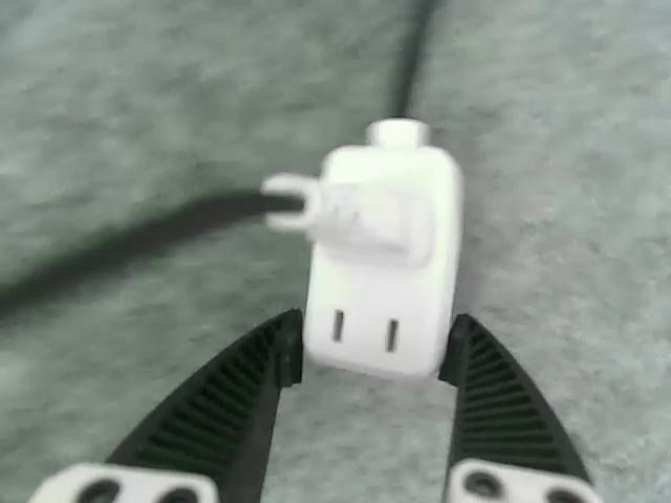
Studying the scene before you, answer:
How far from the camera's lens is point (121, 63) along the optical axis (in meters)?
0.11

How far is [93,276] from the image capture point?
0.12 meters

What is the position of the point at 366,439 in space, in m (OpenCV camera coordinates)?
(0.006, 0.054, 0.137)

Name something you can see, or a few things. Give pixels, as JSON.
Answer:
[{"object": "outlet socket", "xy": [382, 262]}]

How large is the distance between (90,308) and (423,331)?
0.269ft

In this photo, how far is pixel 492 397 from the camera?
0.10 meters

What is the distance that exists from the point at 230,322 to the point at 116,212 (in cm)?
3.9

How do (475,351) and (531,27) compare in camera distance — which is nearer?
(475,351)

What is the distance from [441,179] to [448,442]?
0.268 ft

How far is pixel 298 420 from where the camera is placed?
0.13m

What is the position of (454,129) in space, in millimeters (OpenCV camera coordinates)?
(31, -34, 133)

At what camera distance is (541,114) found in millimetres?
137

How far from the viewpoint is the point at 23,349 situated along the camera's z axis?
11.6 cm

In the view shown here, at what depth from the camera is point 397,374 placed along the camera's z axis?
4.35 inches

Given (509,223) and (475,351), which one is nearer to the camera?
(475,351)

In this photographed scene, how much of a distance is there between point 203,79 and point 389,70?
4.8cm

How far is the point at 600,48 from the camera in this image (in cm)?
13.9
